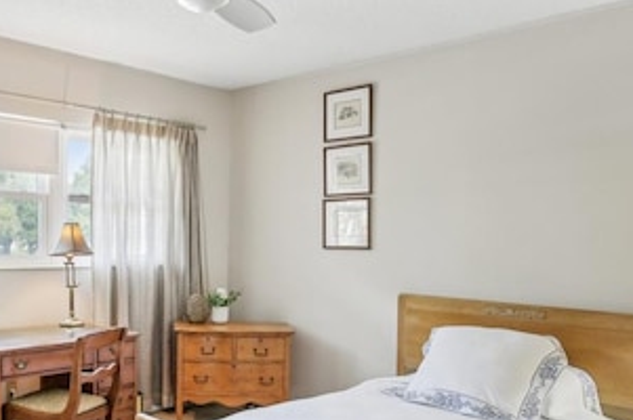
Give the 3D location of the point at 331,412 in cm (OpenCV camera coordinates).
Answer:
(6, 97, 294)

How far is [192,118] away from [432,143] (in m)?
1.91

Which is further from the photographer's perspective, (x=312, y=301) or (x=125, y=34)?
(x=312, y=301)

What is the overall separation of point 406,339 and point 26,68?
9.88 feet

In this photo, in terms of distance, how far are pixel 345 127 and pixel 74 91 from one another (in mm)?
1897

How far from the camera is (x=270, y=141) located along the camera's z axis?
499 centimetres

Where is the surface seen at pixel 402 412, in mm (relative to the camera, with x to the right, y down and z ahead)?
(403, 985, 3024)

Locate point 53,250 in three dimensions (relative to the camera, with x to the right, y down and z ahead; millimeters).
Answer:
(-1661, 258, 3728)

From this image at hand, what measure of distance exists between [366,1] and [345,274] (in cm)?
189

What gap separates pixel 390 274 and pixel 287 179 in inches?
45.5

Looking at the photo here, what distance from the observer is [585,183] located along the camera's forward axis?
3.56m

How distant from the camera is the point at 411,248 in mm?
4187

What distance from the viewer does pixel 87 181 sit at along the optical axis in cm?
419

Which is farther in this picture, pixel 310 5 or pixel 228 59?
pixel 228 59

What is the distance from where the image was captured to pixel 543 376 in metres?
3.10

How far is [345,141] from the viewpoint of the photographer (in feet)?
14.8

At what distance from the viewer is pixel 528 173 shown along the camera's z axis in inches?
148

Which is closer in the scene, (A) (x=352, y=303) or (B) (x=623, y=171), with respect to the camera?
(B) (x=623, y=171)

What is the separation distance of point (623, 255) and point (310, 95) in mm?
2355

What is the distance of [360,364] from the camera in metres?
4.35

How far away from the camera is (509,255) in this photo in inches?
149
